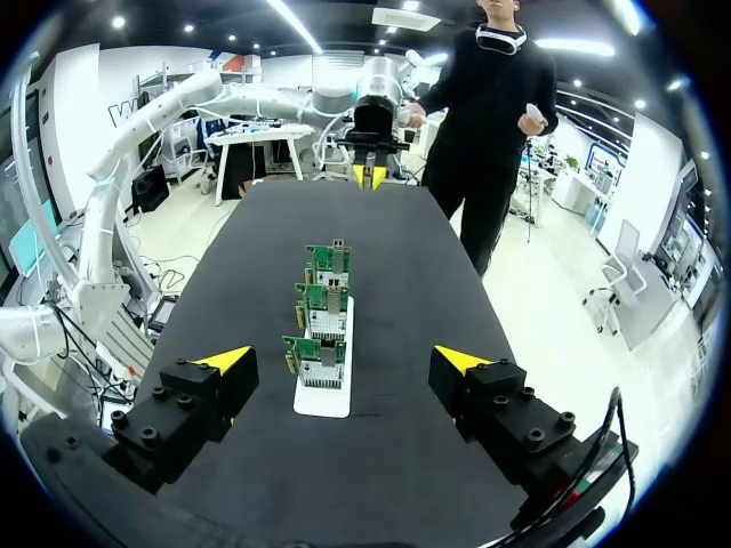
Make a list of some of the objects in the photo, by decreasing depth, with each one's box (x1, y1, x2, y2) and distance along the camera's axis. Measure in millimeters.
white desk: [416, 116, 442, 161]; 3468 mm
white desk: [519, 159, 556, 226]; 2065 mm
white desk: [206, 123, 314, 206]; 1828 mm
green circuit board: [305, 239, 352, 284]; 350 mm
white plastic tray: [294, 297, 354, 418]; 306 mm
green circuit board: [296, 280, 350, 314]; 287 mm
green circuit board: [282, 336, 346, 364]; 230 mm

